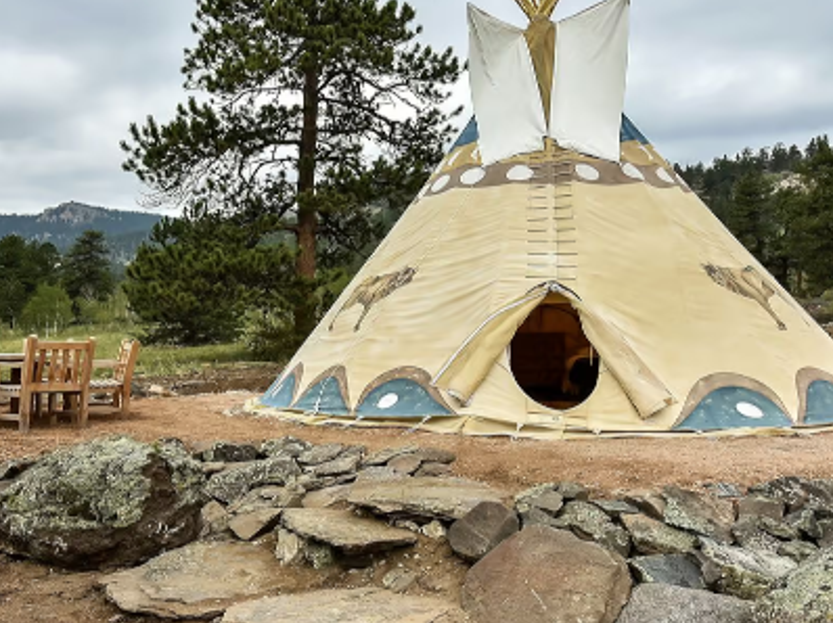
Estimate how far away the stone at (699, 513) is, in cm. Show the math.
Edge pixels: (657, 497), (733, 516)
True span ≈ 38.8 cm
Apparent span = √((733 − 657)² + (516 − 497)²) = 78 px
Focal length ≈ 780 px
Distance = focal length × true span ÷ apparent span = 780 × 38.8 ÷ 78 = 388.0 cm
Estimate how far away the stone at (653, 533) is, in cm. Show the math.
Edge pixels: (619, 517), (694, 548)
True span ≈ 37.2 cm
Apparent span = √((694 − 619)² + (548 − 517)²) = 81 px
Distance = focal length × true span ÷ apparent span = 780 × 37.2 ÷ 81 = 358.2 cm
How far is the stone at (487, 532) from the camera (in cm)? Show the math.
Edge pixels: (453, 553), (512, 508)
True span ≈ 34.7 cm
Apparent span = √((512 − 453)² + (553 − 508)²) = 74 px
Distance = focal length × true span ÷ apparent span = 780 × 34.7 ÷ 74 = 365.8 cm
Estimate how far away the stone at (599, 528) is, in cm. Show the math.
Edge pixels: (561, 511), (631, 544)
True span ≈ 36.1 cm
Apparent span = √((631 − 561)² + (544 − 511)²) = 77 px
Distance = focal length × true span ÷ apparent span = 780 × 36.1 ÷ 77 = 365.7 cm
